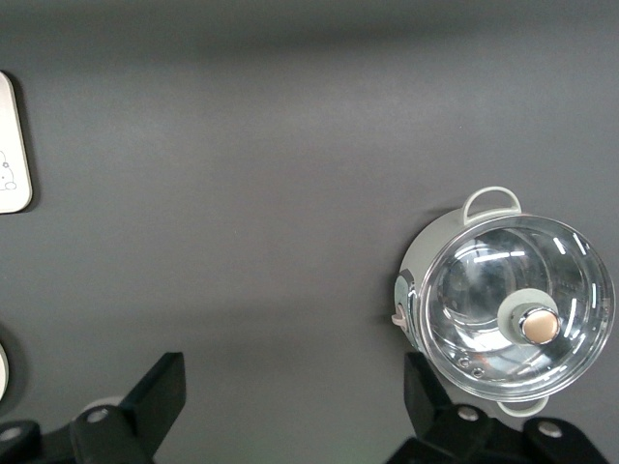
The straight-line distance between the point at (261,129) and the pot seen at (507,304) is 16.3 in.
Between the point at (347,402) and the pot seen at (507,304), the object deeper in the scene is the point at (347,402).
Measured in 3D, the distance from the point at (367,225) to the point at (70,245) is 19.1 in.
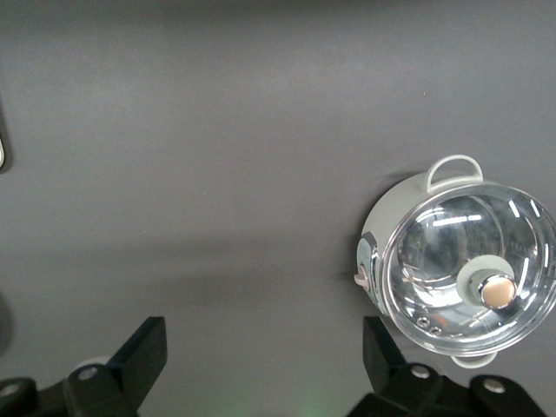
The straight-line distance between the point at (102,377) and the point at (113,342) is 23.8 in.
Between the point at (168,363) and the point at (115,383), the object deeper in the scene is the point at (168,363).
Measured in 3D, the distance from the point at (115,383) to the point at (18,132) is 23.5 in.
